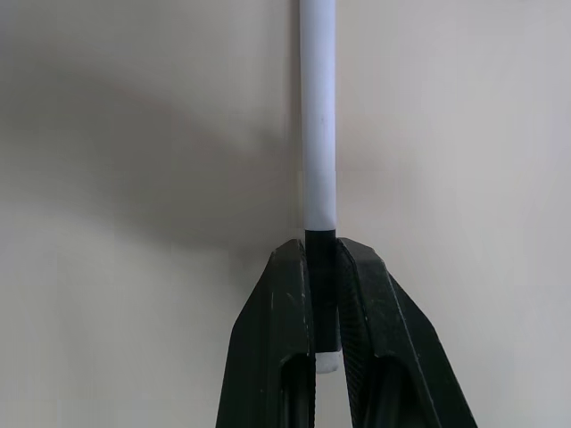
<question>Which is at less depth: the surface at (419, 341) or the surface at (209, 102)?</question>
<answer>surface at (419, 341)</answer>
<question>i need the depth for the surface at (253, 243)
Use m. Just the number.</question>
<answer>0.107</answer>
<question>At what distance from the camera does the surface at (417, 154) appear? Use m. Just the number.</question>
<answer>0.112</answer>
